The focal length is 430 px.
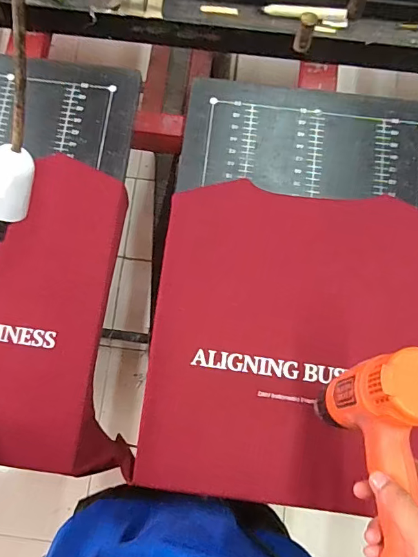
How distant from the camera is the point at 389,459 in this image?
37.2cm

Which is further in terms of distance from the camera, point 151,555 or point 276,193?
point 276,193

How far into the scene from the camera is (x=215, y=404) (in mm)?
572

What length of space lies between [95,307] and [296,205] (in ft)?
1.064

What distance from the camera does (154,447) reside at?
555mm

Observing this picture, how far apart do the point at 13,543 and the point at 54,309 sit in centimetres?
112.1

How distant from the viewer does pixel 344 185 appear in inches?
25.60

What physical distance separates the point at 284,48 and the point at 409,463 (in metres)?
0.643

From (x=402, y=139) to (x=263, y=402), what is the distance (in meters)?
0.453

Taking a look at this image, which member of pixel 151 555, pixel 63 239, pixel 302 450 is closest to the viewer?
pixel 151 555

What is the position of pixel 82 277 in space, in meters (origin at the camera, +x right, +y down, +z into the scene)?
(-0.178, 0.000, 0.601)

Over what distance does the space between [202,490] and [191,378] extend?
0.483 feet

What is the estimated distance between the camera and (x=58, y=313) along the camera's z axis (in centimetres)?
58.9

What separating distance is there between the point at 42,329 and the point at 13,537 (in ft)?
3.610

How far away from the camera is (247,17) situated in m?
0.729

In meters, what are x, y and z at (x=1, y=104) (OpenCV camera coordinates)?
(-0.320, -0.266, 0.668)

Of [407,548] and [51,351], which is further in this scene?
[51,351]

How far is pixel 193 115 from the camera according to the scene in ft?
2.222

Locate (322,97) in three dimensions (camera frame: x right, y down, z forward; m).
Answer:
(0.175, -0.278, 0.697)

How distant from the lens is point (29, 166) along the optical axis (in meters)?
0.389

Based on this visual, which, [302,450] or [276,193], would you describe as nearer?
[302,450]

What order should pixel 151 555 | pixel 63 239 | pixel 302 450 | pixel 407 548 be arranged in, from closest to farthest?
pixel 407 548
pixel 151 555
pixel 302 450
pixel 63 239

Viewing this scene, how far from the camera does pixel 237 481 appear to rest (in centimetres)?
55.6
